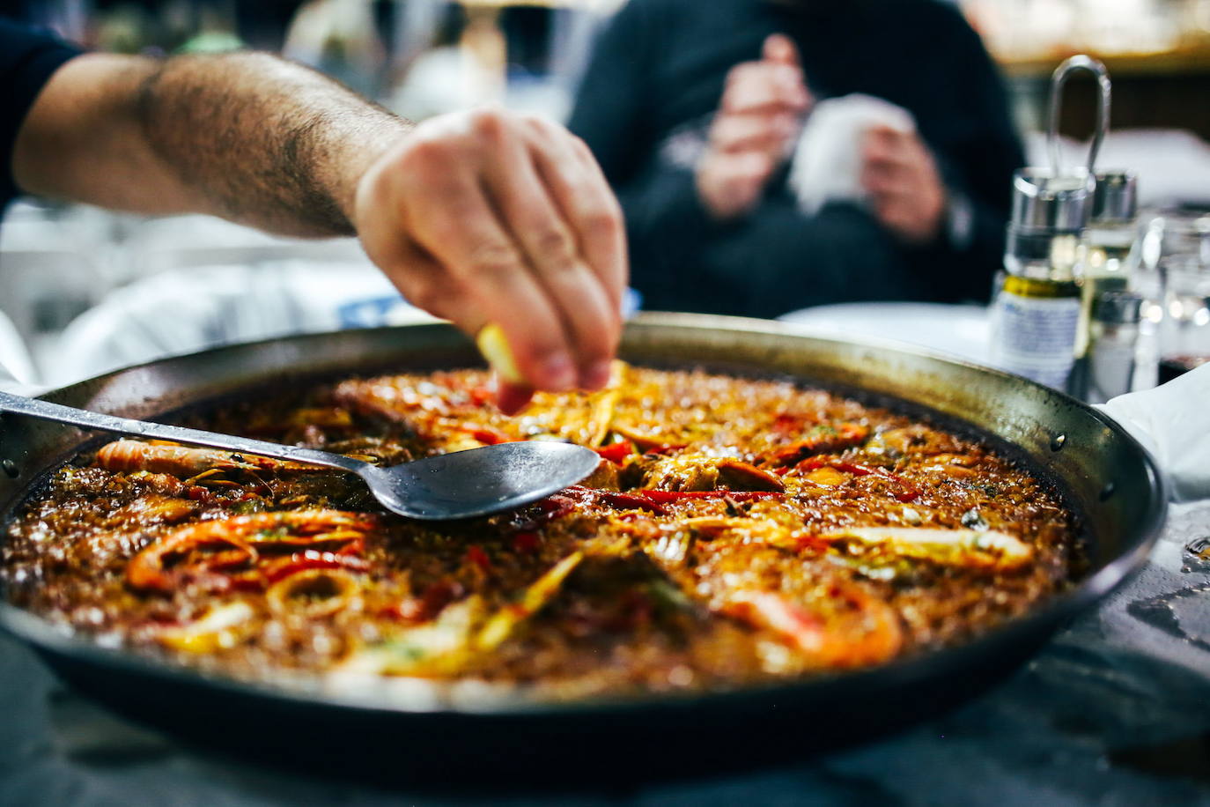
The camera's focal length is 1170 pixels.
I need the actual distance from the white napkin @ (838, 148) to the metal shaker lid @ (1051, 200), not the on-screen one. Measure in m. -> 0.426 metres
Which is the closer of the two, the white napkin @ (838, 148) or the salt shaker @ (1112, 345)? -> the salt shaker
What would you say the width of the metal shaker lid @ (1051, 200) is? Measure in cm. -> 5.0 centimetres
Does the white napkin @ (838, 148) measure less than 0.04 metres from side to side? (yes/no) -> no
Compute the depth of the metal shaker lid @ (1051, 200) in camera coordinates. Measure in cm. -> 74.3 centimetres
